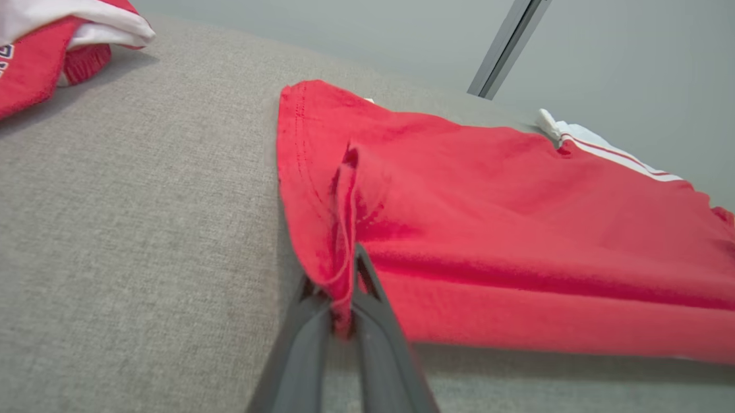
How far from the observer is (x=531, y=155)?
10.28 inches

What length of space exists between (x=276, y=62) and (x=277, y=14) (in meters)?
0.337

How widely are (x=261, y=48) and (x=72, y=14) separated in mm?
169

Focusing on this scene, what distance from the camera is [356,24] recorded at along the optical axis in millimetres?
575

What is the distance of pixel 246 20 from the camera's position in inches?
21.90

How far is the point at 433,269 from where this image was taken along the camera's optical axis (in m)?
0.137

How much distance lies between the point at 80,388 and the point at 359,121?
0.200m

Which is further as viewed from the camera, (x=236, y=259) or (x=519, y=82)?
(x=519, y=82)

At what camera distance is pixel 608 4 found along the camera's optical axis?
1.890 feet

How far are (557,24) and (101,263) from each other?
74.9cm

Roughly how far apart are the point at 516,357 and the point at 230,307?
13.0 centimetres

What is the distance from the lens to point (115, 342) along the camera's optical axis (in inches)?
4.23

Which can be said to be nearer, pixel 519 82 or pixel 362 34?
pixel 362 34

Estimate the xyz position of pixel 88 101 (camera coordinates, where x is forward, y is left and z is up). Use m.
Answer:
(0.183, 0.173, 0.065)

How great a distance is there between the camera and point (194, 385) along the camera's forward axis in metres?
0.108

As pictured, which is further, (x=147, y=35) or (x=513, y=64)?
(x=513, y=64)

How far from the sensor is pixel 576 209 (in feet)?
0.716

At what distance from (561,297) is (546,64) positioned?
2.148ft

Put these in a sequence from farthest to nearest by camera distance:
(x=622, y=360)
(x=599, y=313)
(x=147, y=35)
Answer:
(x=147, y=35)
(x=622, y=360)
(x=599, y=313)

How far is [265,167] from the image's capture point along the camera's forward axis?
18.4 centimetres

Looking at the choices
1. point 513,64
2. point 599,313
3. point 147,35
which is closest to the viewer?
point 599,313

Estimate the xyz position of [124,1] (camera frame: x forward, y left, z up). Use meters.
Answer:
(0.207, 0.170, 0.144)

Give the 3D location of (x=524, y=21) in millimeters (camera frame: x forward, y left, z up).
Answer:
(595, -284, 337)
